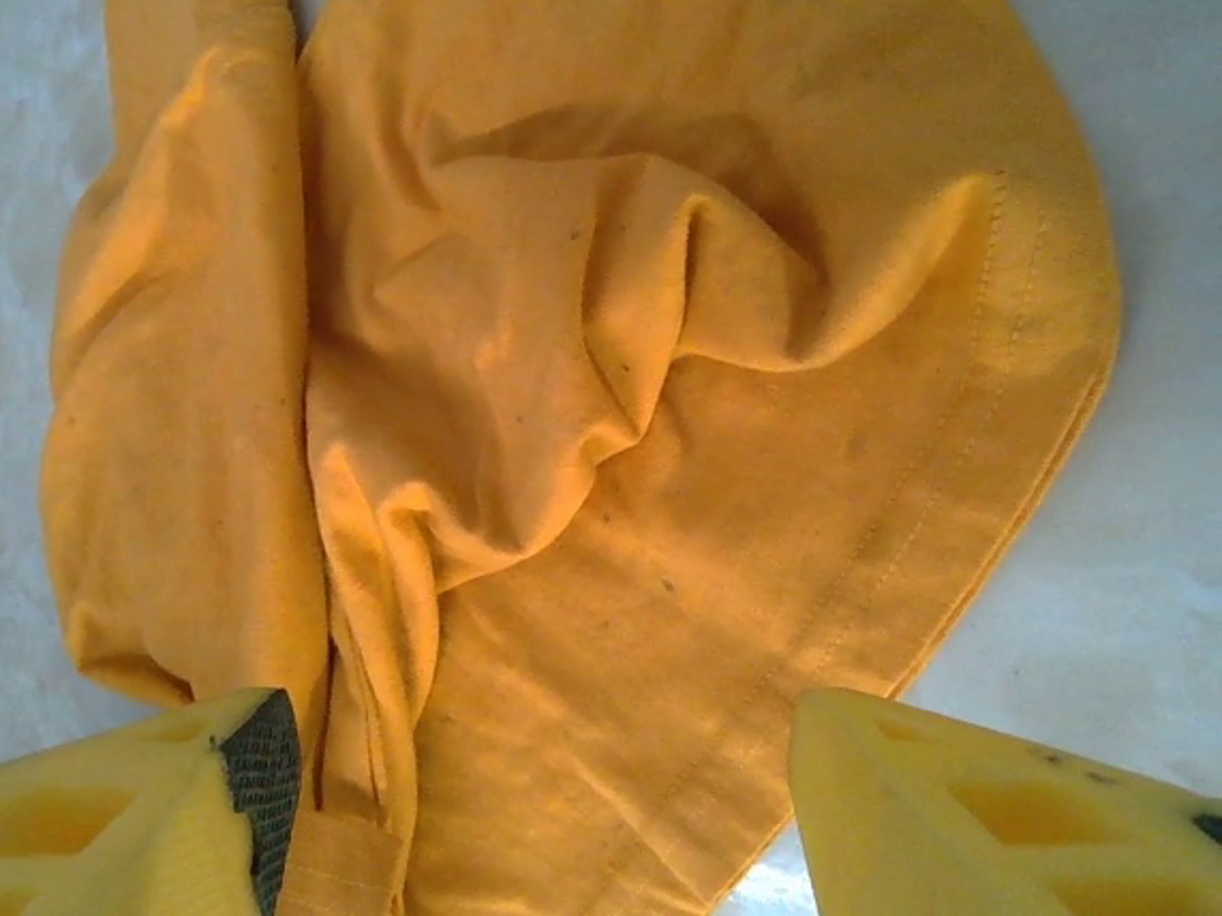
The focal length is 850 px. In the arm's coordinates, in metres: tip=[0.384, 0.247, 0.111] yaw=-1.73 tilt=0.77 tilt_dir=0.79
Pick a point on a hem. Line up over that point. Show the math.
Hem: at (996, 467)
Where the gripper would land: (833, 572)
Offset right in the picture ≈ 0.030 m
Offset up in the picture ≈ 0.023 m
Picture right, in the arm's axes = (cos(yaw), sin(yaw)) = (cos(-1.73), sin(-1.73)) = (-0.159, -0.987)
Picture up, in the arm's axes = (-sin(yaw), cos(yaw)) = (0.987, -0.159)
Move = offset right * picture right + offset up * picture up = 0.030 * (-0.159, -0.987) + 0.023 * (0.987, -0.159) = (0.018, -0.033) m
New position = tip + move = (0.384, 0.247) + (0.018, -0.033) = (0.402, 0.214) m
Length of the move = sqrt(0.018^2 + (-0.033)^2) = 0.038 m
Lined up before moving (within 0.02 m)? 0.038 >= 0.02, so no
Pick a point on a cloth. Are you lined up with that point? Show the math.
Cloth: at (538, 831)
Where the gripper would land: (833, 572)
Offset right in the picture ≈ -0.075 m
Offset up in the picture ≈ -0.078 m
Picture right, in the arm's axes = (cos(yaw), sin(yaw)) = (cos(-1.73), sin(-1.73)) = (-0.159, -0.987)
Picture up, in the arm's axes = (-sin(yaw), cos(yaw)) = (0.987, -0.159)
Move = offset right * picture right + offset up * picture up = -0.075 * (-0.159, -0.987) + (-0.078) * (0.987, -0.159) = (-0.065, 0.086) m
New position = tip + move = (0.384, 0.247) + (-0.065, 0.086) = (0.319, 0.333) m
Length of the move = sqrt((-0.065)^2 + 0.086^2) = 0.108 m
Lined up (within 0.02 m)? 0.108 >= 0.02, so no
